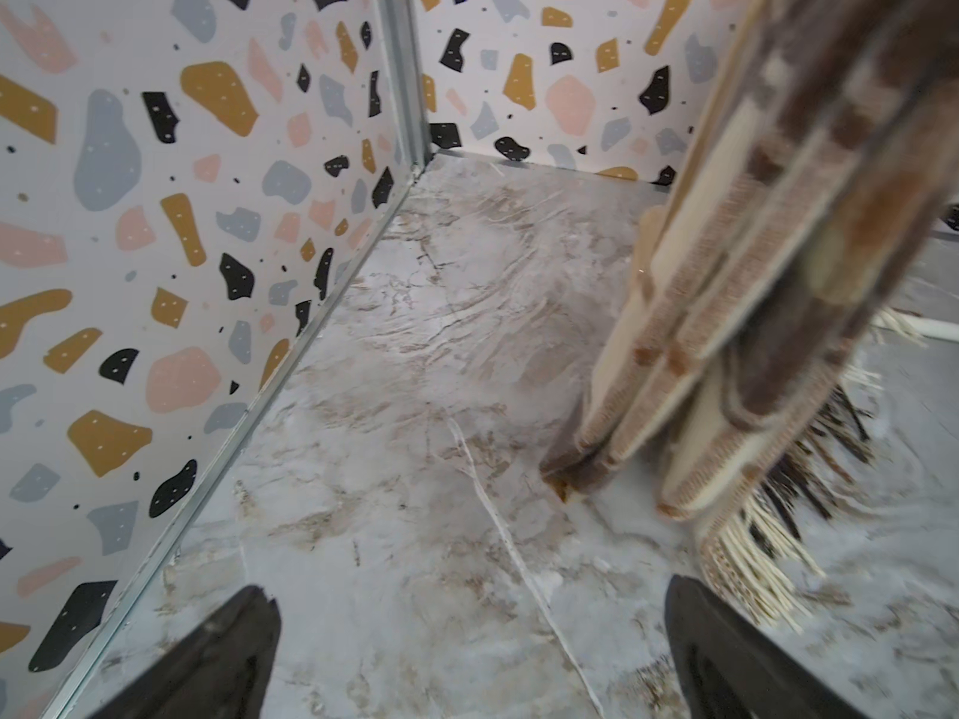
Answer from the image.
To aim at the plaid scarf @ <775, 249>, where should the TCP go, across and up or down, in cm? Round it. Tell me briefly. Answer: Shift 8 centimetres right and 7 centimetres up.
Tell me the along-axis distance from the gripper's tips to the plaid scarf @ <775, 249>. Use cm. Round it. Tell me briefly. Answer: Approx. 5 centimetres.
